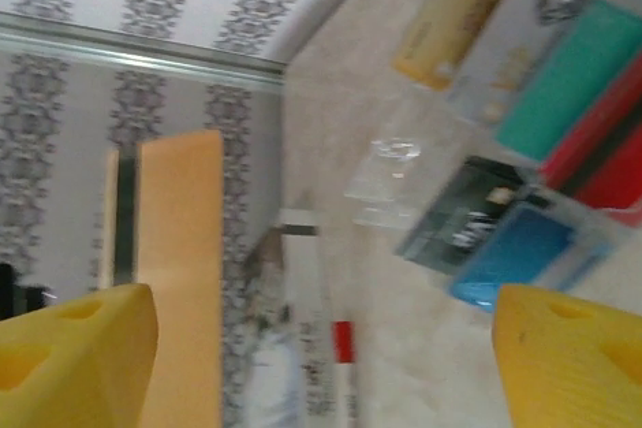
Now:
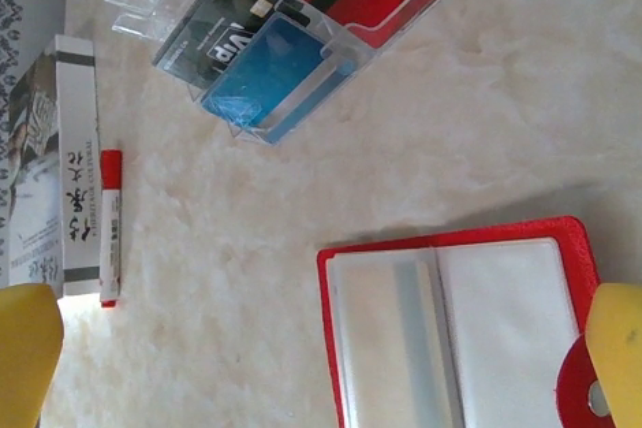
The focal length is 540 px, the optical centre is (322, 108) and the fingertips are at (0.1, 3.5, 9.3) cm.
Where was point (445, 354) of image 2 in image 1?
out of view
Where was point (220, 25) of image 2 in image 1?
[459, 214]
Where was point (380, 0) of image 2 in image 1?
[634, 182]
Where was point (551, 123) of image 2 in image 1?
out of view
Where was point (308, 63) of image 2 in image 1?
[554, 246]
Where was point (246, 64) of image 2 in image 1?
[494, 251]
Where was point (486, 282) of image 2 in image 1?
out of view
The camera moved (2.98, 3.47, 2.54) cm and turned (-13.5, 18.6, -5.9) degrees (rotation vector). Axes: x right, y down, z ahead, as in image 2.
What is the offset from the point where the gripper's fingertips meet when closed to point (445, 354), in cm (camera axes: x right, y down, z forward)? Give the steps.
Match in image 1: out of view, so can't triangulate
Depth by eye ≈ 23.8 cm
Right of the camera ≈ 5.5 cm
Down from the camera ≈ 11.0 cm
From the fingertips = (right, down, depth) − fingertips = (5.5, 11.0, 23.8) − (0.1, 3.5, 9.3) = (5.4, 7.5, 14.5) cm
Would closing now pinch that exact spot? no
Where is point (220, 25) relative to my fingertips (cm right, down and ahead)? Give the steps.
Match in image 1: (459, 214)
Lens distortion: small
Without the rotation = (459, 214) rotated by (13.5, -18.6, 5.9) degrees = (275, 87)
Disparity in y = 87 − 25 = 62 px
Pixels from centre = 87 − 108 = -21 px
Depth = (focal length × move down − pixels from centre × move ahead) ÷ disparity = (540 × 3.47 − (-21) × 2.54) ÷ 62 = (1873.8 − (-53.34)) ÷ 62 = 1927.14 ÷ 62 = 31.1 cm
Right of the camera = (x − centre x) × depth ÷ focal length = (220 − 322) × 31.1 ÷ 540 = -5.9 cm
Down from the camera = (y − centre y) × depth ÷ focal length = (25 − 108) × 31.1 ÷ 540 = -4.8 cm
From the fingertips = (right, down, depth) − fingertips = (-5.9, -4.8, 31.1) − (0.1, 3.5, 9.3) = (-6.0, -8.3, 21.8) cm
Would closing now pinch that exact spot? no
